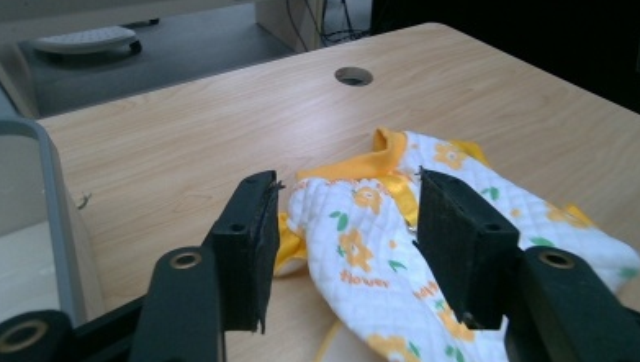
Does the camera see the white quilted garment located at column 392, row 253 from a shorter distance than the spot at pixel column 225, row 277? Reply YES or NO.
NO

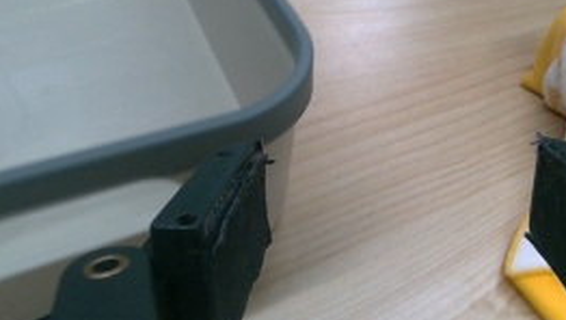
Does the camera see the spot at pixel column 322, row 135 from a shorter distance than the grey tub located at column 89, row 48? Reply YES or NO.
YES

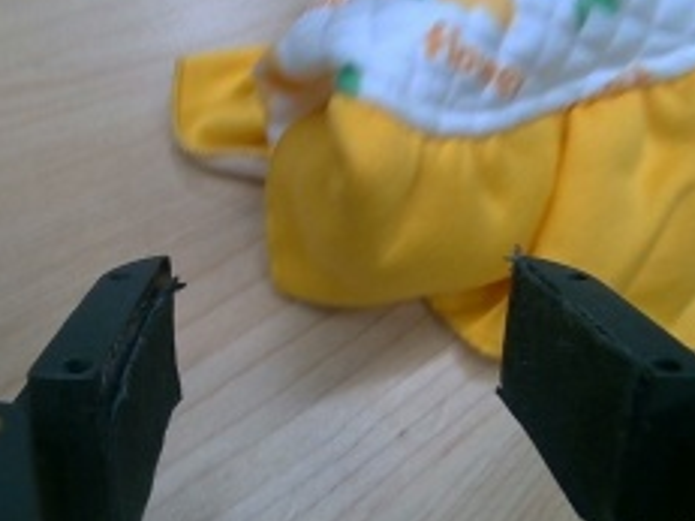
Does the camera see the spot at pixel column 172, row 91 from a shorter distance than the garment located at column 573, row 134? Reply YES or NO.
NO

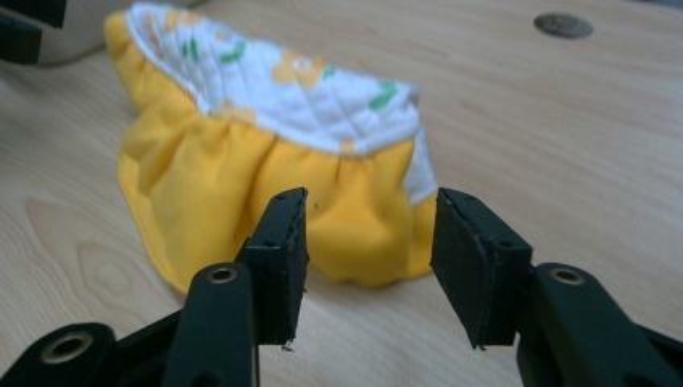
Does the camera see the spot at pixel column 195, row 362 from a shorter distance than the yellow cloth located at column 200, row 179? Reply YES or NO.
YES

